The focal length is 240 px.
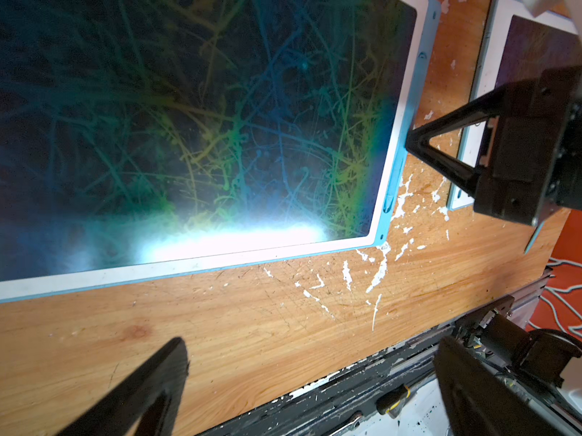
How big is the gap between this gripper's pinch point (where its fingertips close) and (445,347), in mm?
49

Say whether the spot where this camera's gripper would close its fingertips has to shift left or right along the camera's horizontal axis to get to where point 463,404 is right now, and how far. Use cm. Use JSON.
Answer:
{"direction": "right", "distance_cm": 4.9}

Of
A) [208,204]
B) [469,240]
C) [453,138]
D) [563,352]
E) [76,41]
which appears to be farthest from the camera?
[563,352]

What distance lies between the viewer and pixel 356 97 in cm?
17.0

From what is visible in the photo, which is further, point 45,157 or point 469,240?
point 469,240

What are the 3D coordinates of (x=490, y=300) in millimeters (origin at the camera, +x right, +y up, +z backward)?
(375, -145, -433)

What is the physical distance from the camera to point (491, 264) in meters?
0.379

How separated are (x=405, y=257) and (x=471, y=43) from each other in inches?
7.90

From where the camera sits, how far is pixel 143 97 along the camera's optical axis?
0.124 meters

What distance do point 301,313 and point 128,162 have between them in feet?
0.564

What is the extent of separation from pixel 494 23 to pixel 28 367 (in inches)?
16.16

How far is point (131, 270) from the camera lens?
0.150 m

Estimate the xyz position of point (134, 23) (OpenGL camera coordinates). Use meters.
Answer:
(-0.070, 0.082, -0.113)

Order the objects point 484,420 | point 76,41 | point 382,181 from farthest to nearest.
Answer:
point 382,181
point 76,41
point 484,420

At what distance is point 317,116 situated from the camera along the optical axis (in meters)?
0.163

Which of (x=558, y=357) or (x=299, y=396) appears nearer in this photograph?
(x=299, y=396)

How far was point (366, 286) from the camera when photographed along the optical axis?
0.255 m

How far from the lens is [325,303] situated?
9.30 inches

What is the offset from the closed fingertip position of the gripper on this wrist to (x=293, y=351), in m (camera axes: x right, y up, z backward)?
(-0.004, -0.073, -0.144)

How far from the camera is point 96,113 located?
0.392 ft

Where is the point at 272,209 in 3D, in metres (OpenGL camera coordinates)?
(-0.012, 0.006, -0.173)

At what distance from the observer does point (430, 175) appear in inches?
9.40

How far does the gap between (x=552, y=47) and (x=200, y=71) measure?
0.380 metres

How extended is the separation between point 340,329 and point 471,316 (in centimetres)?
30.6

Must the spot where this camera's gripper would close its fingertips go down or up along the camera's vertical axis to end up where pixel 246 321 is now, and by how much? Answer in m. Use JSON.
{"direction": "down", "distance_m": 0.030}

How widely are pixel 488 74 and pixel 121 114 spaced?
30.2cm

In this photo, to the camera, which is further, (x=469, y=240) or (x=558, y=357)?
(x=558, y=357)
